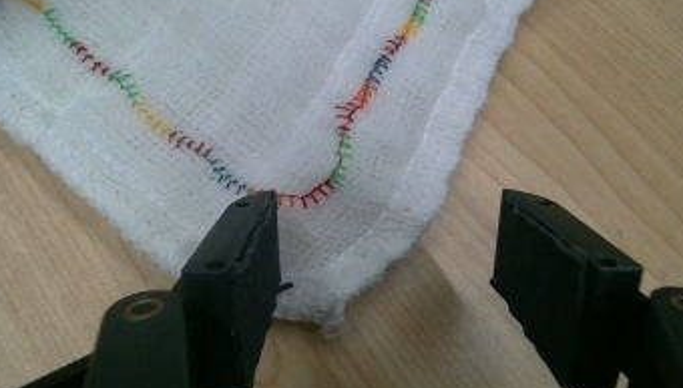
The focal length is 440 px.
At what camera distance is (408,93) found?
4.66 inches

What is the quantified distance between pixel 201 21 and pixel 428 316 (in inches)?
3.83

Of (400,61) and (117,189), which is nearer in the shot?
(117,189)

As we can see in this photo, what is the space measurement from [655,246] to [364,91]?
10.3 centimetres

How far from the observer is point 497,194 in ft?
0.43

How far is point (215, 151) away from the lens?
9.9 cm

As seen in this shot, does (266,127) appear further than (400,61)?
No

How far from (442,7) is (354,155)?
7.1 cm

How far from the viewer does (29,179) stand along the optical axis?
0.11 m

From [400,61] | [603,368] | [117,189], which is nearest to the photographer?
[603,368]

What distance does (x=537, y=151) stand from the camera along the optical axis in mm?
138

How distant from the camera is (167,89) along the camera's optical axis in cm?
10.3

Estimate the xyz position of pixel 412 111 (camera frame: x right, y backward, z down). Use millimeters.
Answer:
(19, -116, -22)

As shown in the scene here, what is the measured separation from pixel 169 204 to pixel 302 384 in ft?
0.17

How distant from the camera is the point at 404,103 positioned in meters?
0.12

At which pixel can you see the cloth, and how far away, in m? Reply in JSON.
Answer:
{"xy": [230, 53], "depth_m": 0.110}

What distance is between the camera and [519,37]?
0.15 m

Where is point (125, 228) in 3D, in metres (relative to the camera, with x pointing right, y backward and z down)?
(-0.046, -0.094, 0.007)
